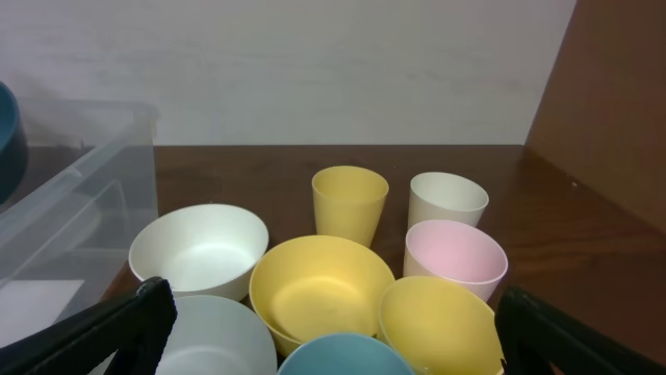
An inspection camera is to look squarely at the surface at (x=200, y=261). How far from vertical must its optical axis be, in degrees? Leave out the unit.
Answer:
9
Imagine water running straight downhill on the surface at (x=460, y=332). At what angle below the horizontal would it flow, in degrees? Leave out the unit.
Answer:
77
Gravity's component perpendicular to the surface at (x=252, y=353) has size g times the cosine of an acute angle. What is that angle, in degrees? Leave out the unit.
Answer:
76
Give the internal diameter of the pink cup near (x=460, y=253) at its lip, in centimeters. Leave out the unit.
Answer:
7
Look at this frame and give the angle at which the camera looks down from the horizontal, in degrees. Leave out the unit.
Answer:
30
